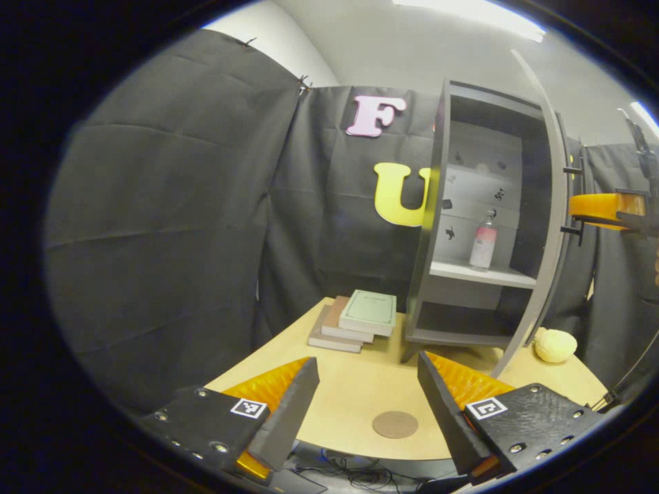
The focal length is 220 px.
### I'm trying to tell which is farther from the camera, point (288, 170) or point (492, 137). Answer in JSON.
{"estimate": "point (288, 170)"}

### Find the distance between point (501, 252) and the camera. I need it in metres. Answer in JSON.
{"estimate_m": 0.68}

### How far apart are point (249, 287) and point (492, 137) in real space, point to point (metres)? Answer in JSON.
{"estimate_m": 1.42}

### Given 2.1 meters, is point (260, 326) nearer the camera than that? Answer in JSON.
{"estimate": true}

